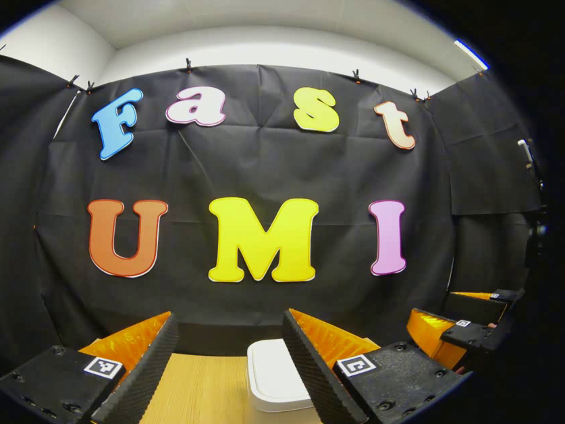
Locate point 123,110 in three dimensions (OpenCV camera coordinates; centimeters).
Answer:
(-56.8, -46.4, 57.3)

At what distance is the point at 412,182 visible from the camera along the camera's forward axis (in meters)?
0.789

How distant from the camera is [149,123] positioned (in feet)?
1.964

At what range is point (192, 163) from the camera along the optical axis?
60.7cm

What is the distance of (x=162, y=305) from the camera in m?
0.489

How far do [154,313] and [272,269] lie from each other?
15.05 inches

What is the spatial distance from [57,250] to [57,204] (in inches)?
6.75

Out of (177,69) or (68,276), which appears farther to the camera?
(177,69)

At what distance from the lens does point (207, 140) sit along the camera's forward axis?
63.5 centimetres

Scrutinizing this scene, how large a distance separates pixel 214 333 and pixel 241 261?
26.4cm

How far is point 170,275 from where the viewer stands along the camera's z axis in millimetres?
516

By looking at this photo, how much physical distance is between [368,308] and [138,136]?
1044 mm

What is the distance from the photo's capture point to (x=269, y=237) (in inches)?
23.97

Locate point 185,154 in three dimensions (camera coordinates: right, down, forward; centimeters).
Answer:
(-29.4, -21.2, 60.8)

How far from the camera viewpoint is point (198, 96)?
2.258 ft

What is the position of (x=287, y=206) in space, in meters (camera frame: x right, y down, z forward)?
(0.017, -0.019, 0.644)

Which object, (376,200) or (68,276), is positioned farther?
(376,200)

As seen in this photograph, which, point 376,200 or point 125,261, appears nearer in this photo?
point 125,261

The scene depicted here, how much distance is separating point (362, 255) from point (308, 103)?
68.0 centimetres

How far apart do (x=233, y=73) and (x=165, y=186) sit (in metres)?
0.646

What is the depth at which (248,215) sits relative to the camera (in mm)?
609
